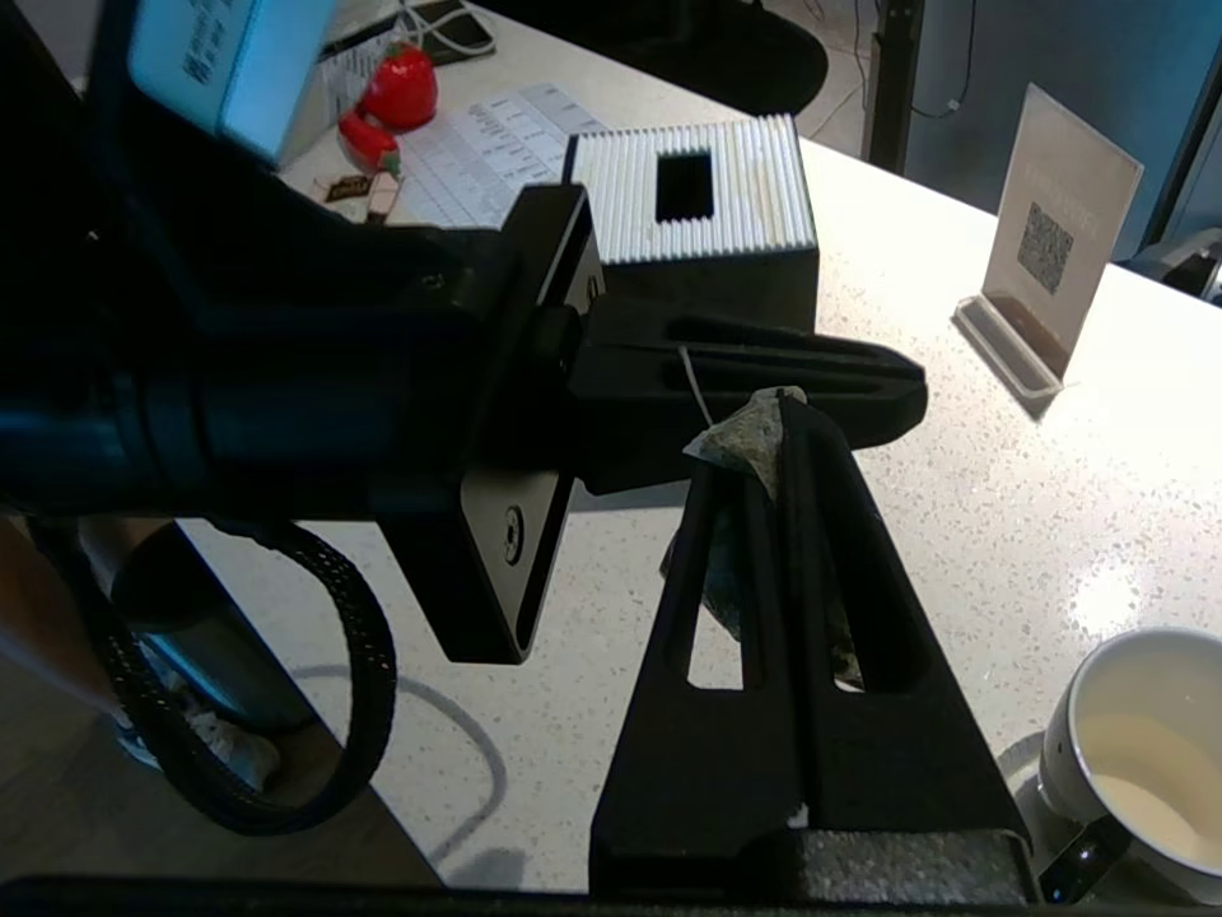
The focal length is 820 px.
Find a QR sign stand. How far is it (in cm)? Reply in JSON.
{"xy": [1072, 173], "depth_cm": 46.7}
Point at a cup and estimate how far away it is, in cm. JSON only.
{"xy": [1190, 755], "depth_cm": 32.2}
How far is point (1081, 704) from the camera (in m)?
0.321
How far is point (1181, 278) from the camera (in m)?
1.552
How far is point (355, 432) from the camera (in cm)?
16.2
